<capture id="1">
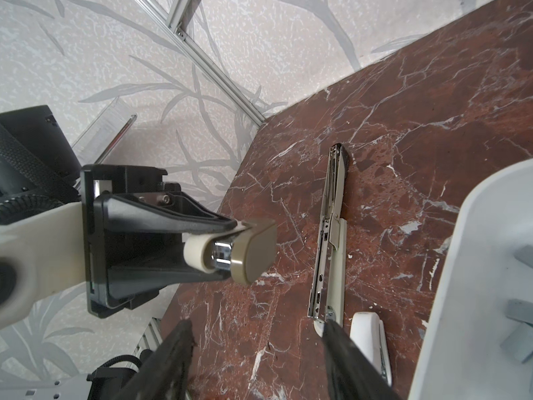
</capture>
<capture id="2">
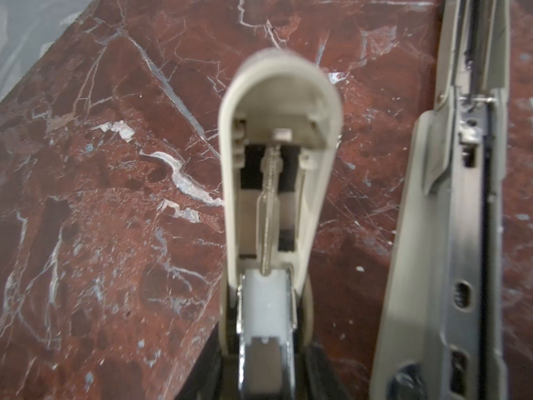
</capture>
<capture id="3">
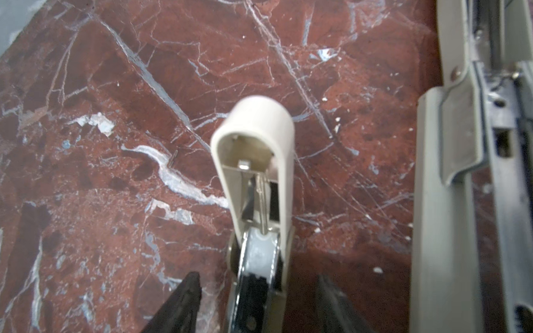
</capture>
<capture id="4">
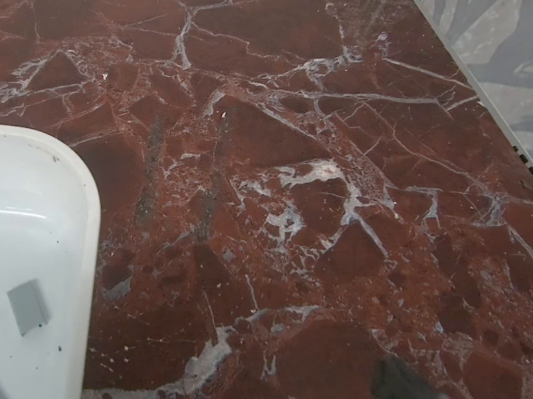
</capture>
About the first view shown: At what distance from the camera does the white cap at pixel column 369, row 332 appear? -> 0.222 meters.
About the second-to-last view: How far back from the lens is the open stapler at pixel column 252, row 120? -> Roughly 0.052 meters.
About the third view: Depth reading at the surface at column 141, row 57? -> 0.176 meters from the camera.
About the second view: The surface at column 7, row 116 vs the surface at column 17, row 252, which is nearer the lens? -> I'd say the surface at column 17, row 252.
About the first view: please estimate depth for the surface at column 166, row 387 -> It's roughly 0.066 meters from the lens.
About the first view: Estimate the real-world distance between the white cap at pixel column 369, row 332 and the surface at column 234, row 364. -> Around 0.234 meters.
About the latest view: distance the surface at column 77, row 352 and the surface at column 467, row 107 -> Somewhere around 0.377 meters.
